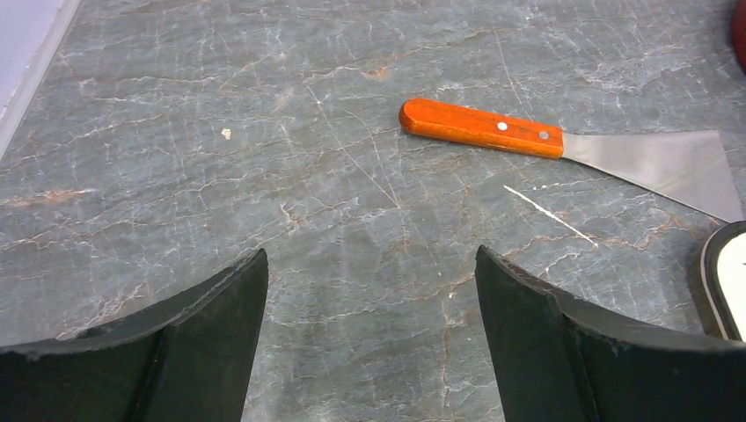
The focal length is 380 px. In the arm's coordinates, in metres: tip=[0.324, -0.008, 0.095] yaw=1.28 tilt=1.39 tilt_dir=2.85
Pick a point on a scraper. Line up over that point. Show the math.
Scraper: at (672, 163)
Spot straight below the gripper: (374, 312)
Error right in the image ≈ 0.215 m
Error up in the image ≈ 0.106 m
Image right, in the arm's axes = (cos(yaw), sin(yaw)) = (cos(1.28), sin(1.28)) = (0.287, 0.958)
Image up, in the arm's axes = (-sin(yaw), cos(yaw)) = (-0.958, 0.287)
Move = error right · image right + error up · image up = 0.215 · (0.287, 0.958) + 0.106 · (-0.958, 0.287) = (-0.040, 0.236) m
Target = tip + move = (0.324, -0.008) + (-0.040, 0.236) = (0.284, 0.228) m
Length of the move = √((-0.040)² + 0.236²) = 0.239 m
Lined up before the move (within 0.02 m)? 0.239 ≥ 0.02, so no
